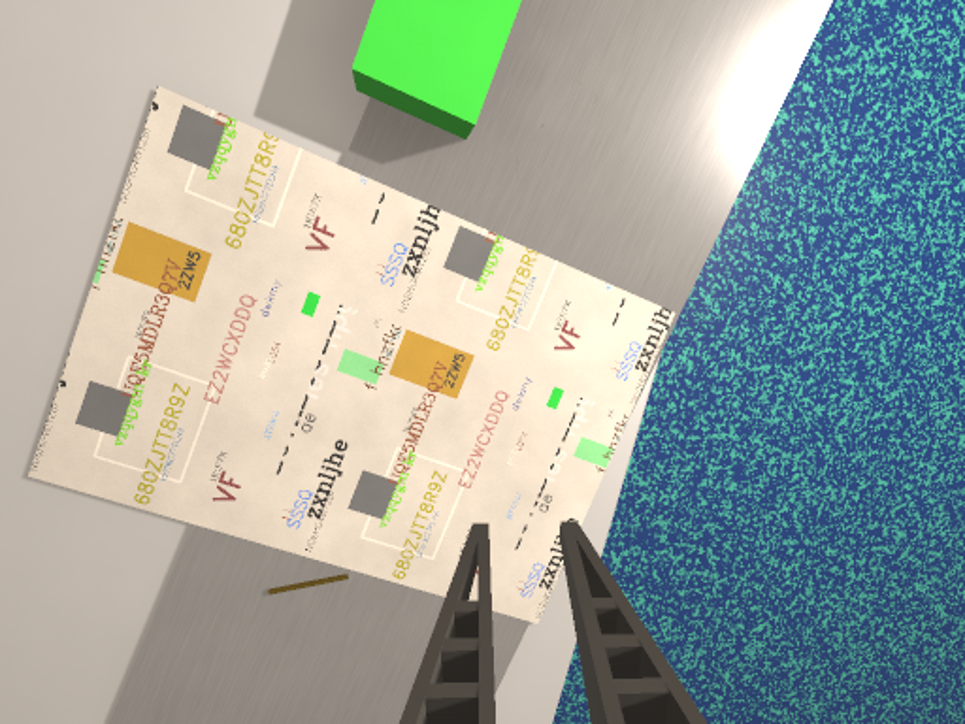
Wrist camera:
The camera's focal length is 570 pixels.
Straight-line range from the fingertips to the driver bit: 9.2 inches.
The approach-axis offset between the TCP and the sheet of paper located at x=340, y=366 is 6.8 inches.
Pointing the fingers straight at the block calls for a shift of 1.2 inches to the left and 4.5 inches up.
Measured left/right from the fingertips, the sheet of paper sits 3.4 inches to the left.
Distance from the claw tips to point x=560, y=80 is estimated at 10.0 inches.
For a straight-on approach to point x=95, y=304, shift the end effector 8.0 inches to the left and 0.1 inches up.
